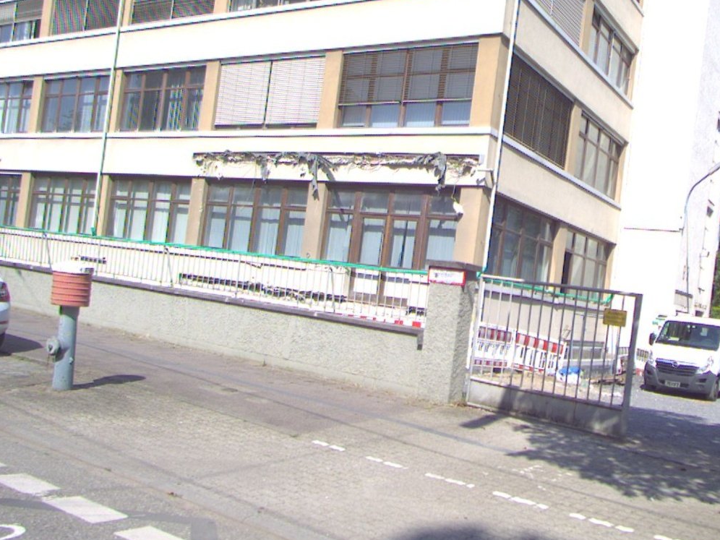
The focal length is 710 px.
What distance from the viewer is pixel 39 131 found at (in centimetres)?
3484

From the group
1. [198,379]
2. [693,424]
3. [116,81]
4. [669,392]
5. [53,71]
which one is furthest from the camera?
[53,71]

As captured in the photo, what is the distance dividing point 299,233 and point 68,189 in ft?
44.2

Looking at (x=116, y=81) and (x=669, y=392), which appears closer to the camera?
(x=669, y=392)

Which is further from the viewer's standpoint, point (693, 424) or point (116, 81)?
point (116, 81)

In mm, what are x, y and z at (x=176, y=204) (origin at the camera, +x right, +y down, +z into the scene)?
(-6831, -2382, 28403)

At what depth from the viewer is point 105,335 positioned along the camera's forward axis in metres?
13.9

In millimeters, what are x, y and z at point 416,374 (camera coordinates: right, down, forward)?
(812, 1405, 9938)

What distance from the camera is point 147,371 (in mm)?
10154

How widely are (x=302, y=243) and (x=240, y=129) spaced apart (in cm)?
509

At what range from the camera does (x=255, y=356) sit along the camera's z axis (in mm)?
11981

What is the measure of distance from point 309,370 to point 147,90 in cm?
2513

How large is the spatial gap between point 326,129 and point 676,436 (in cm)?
1663

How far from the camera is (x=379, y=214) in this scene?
22404 mm

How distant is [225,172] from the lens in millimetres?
26597

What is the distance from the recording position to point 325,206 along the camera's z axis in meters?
23.7

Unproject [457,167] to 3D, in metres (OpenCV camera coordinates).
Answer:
(2.82, -2.84, 20.49)

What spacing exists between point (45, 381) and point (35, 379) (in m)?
0.20

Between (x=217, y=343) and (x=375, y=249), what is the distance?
10784 mm

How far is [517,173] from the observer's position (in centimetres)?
2140

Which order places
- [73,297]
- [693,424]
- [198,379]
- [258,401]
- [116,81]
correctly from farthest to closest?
[116,81] → [693,424] → [198,379] → [258,401] → [73,297]

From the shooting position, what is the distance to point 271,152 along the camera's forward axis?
2525cm

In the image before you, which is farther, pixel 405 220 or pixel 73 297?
pixel 405 220
